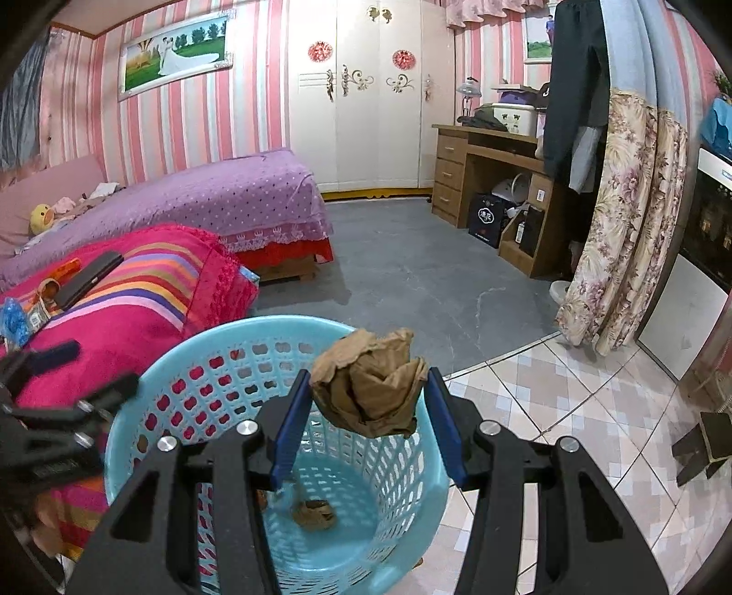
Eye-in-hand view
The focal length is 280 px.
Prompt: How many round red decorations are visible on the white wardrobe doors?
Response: Two

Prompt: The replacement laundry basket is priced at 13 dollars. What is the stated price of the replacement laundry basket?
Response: 13 dollars

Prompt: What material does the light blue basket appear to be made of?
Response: The basket appears to be made of plastic.

Prompt: For the point at (602,280) and the blue basket at (137,412), whose distance to the camera is larger?
Response: The point at (602,280).

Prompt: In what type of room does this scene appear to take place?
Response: A bedroom

